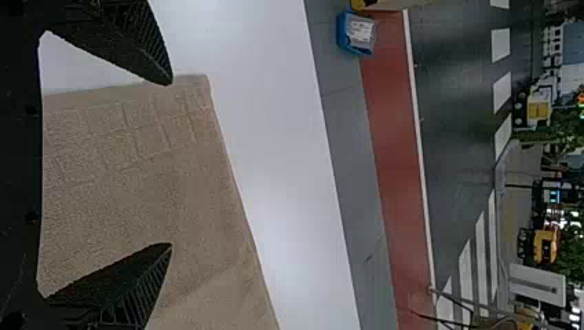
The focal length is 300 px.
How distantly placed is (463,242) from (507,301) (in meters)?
3.58

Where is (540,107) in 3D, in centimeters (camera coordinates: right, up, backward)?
(569.2, 128.3, -676.0)

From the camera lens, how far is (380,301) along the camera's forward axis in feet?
7.80

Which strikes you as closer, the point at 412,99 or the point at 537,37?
the point at 412,99

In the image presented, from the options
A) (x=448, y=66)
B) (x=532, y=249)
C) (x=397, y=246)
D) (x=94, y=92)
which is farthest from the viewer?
(x=532, y=249)

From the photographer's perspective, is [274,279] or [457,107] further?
[457,107]

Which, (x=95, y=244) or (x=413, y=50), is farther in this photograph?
(x=413, y=50)

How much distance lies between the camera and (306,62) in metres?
0.43

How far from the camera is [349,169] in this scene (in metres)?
1.99

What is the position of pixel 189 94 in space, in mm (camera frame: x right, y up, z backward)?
(-104, 71, -302)

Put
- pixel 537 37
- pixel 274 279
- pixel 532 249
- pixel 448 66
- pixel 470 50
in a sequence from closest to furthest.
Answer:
pixel 274 279, pixel 448 66, pixel 470 50, pixel 532 249, pixel 537 37

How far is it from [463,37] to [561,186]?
18.513ft

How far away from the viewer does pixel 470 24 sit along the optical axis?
13.660ft

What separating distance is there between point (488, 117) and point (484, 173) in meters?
1.00

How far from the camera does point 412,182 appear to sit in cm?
277.3

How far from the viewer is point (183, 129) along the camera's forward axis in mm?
301

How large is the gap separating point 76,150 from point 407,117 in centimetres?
272.4

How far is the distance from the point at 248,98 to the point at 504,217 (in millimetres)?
7345

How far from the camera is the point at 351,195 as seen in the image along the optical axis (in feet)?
6.61

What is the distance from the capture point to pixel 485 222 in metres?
5.05

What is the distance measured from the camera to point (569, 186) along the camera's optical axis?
6979 mm

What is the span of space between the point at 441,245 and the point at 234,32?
376.8 centimetres

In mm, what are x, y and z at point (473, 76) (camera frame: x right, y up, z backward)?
(2642, 1281, -4318)
